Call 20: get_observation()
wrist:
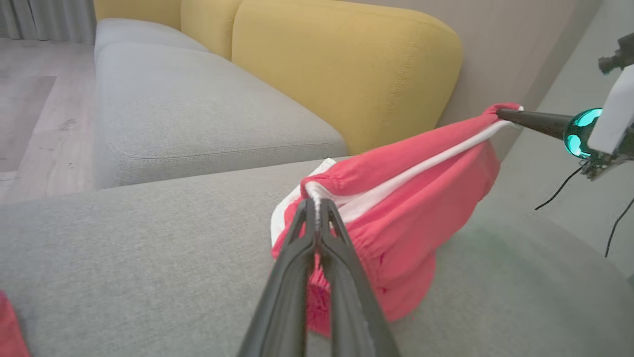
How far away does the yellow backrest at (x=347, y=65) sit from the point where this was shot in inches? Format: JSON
{"estimate_in": 27.3}
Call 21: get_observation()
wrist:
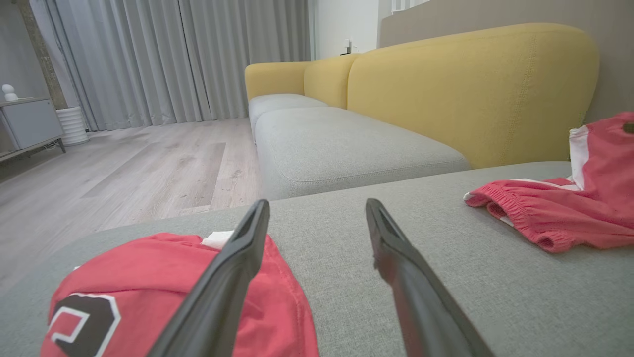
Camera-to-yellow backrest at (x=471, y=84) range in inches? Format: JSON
{"estimate_in": 27.1}
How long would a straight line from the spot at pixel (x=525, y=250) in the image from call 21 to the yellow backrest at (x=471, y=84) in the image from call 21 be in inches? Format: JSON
{"estimate_in": 24.5}
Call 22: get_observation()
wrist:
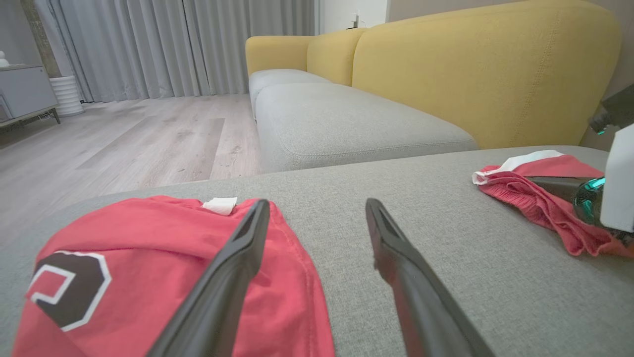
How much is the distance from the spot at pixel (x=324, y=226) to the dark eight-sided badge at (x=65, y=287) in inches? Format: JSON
{"estimate_in": 7.2}
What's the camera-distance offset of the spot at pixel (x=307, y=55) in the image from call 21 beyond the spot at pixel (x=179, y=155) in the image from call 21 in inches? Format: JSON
{"estimate_in": 57.8}
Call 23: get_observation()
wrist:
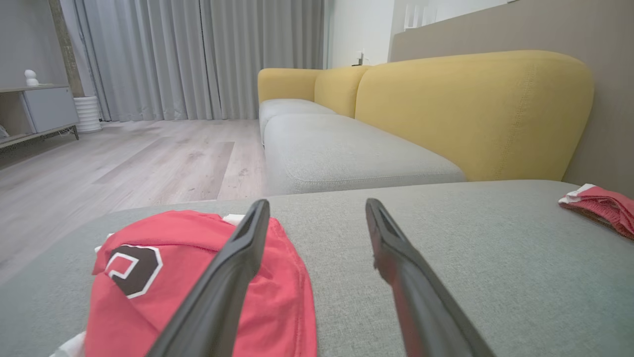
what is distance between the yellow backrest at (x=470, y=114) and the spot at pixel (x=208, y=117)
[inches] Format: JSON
{"estimate_in": 131.8}
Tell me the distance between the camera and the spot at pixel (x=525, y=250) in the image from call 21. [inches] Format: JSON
{"estimate_in": 9.6}
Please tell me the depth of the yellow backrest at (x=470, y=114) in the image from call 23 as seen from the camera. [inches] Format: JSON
{"estimate_in": 29.1}
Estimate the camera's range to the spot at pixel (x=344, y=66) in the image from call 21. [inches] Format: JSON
{"estimate_in": 60.7}
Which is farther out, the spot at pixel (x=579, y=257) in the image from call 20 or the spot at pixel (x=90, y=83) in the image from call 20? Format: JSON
{"estimate": "spot at pixel (x=90, y=83) in the image from call 20"}
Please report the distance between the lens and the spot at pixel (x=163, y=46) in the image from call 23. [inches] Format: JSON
{"estimate_in": 113.3}
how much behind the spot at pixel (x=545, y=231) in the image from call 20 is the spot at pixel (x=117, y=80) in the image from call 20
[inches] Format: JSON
{"estimate_in": 8.1}
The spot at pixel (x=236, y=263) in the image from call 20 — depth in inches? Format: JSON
{"estimate_in": 8.0}
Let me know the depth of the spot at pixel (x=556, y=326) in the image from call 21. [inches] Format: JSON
{"estimate_in": 6.8}
